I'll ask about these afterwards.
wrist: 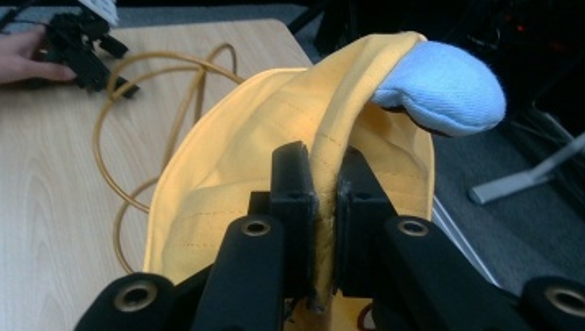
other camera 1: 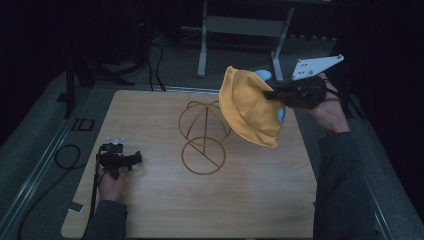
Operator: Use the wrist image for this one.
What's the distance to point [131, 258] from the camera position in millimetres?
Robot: The depth is 394 mm.
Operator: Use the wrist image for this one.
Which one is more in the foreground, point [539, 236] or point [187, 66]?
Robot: That's point [187, 66].
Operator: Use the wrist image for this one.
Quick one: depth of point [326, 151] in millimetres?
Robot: Depth: 96 mm.
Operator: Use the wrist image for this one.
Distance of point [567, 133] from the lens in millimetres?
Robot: About 1845 mm.
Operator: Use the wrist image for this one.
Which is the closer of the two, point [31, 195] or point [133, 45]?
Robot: Point [31, 195], I think.
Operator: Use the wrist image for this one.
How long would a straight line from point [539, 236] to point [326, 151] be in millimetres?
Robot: It's about 1669 mm.
